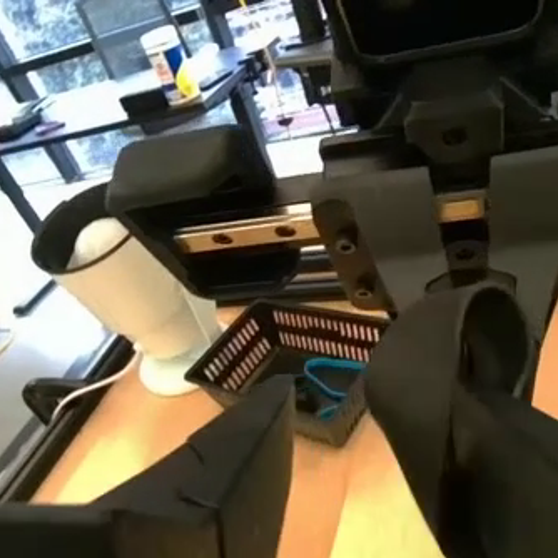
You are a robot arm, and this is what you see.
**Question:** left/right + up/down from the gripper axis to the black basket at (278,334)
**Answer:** left: 5.5 cm; down: 15.3 cm

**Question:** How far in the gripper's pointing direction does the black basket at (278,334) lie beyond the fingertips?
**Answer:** around 39.5 cm

